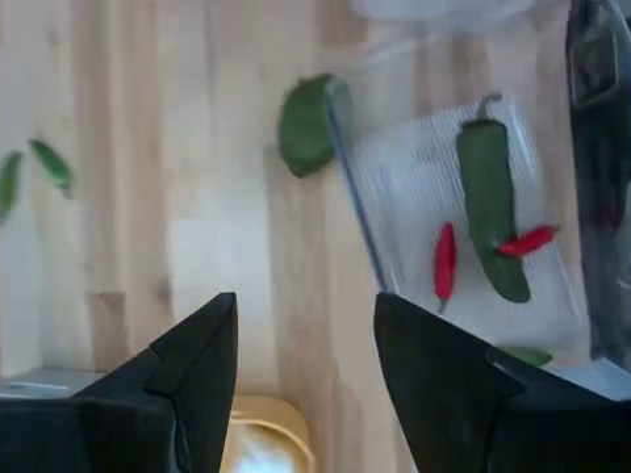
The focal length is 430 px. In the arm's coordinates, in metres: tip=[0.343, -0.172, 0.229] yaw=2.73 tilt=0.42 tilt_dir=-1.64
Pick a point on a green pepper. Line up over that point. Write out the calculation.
Green pepper: at (489, 197)
Where the gripper would land: (325, 279)
Offset right in the image ≈ 0.113 m
Offset up in the image ≈ 0.057 m
Image right, in the arm's axes = (cos(yaw), sin(yaw)) = (cos(2.73), sin(2.73)) = (-0.916, 0.400)
Image up, in the arm's axes = (-sin(yaw), cos(yaw)) = (-0.400, -0.916)
Move = offset right * image right + offset up * image up = 0.113 * (-0.916, 0.400) + 0.057 * (-0.400, -0.916) = (-0.126, -0.007) m
Target = tip + move = (0.343, -0.172) + (-0.126, -0.007) = (0.217, -0.179) m
Length of the move = sqrt((-0.126)^2 + (-0.007)^2) = 0.126 m
Lined up already (within 0.02 m)? 0.126 >= 0.02, so no
